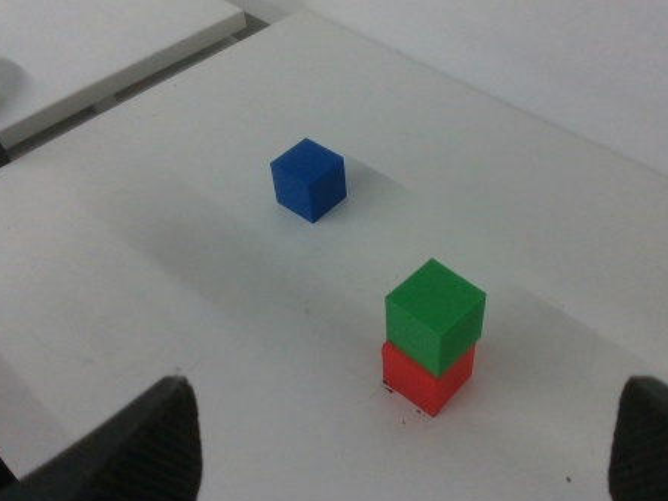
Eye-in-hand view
depth of the spot at pixel <55, 423>	54 centimeters
camera-nearest of the spot at pixel <195, 77> and the spot at pixel <199, 307>	the spot at pixel <199, 307>
range to the spot at pixel <127, 319>	60 centimeters
the spot at pixel <255, 323> depth value	59 centimeters
estimated depth of the spot at pixel <403, 183>	68 centimeters
depth reading for the spot at pixel <104, 46>	88 centimeters
